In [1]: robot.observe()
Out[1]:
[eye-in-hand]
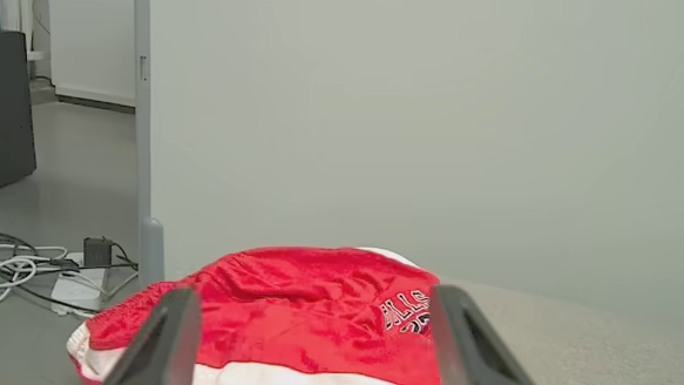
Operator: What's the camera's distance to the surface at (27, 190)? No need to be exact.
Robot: 1.87 metres
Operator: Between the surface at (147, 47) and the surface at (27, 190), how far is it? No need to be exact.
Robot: 1.23 metres
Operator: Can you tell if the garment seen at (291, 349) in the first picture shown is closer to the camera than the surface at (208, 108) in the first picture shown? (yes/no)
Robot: yes
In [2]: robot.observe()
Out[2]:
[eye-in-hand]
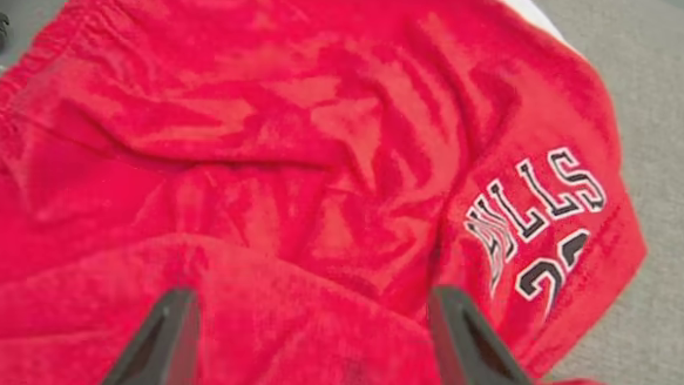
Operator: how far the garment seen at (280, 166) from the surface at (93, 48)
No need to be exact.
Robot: 0.08 metres
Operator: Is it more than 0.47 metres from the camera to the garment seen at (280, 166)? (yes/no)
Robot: no
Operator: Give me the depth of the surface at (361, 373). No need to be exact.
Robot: 0.15 metres
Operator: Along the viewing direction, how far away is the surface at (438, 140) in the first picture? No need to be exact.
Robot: 0.81 metres
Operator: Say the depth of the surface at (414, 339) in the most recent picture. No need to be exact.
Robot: 0.16 metres
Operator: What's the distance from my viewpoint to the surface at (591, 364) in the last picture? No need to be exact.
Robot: 0.18 metres
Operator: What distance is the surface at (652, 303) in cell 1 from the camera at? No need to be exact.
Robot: 0.78 metres
